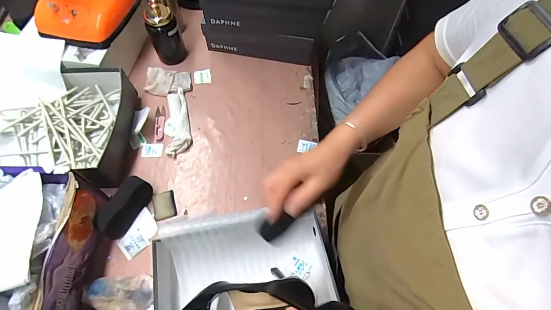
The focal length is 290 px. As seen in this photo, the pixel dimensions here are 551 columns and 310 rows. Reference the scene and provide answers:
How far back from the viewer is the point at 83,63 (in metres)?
0.665

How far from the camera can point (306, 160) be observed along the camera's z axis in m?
0.387

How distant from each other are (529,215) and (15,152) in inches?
33.50

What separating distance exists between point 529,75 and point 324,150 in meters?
0.228

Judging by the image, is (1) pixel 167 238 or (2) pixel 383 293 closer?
(2) pixel 383 293

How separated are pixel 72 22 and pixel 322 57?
71.3 cm

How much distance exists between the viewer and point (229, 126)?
0.727 m

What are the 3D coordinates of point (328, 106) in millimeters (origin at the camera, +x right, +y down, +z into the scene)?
(173, -158, 960)

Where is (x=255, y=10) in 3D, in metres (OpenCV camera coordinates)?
(-0.047, -0.338, 0.687)

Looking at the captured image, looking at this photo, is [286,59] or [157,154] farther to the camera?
[286,59]

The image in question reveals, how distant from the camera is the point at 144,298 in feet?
1.769

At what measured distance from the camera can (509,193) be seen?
0.672 ft

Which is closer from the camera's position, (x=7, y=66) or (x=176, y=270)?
(x=176, y=270)

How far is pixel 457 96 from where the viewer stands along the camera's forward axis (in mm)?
256

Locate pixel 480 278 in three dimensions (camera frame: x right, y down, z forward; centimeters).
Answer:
(15.1, 9.1, 21.6)

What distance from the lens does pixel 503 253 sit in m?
0.204

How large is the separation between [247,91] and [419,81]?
18.44 inches

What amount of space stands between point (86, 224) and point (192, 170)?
227mm

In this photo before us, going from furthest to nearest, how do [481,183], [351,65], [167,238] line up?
[351,65]
[167,238]
[481,183]

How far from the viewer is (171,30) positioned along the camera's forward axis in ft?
2.371

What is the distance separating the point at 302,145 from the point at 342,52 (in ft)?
1.735

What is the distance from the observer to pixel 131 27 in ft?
2.412

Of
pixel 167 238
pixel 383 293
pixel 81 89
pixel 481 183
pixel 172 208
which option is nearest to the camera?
pixel 481 183
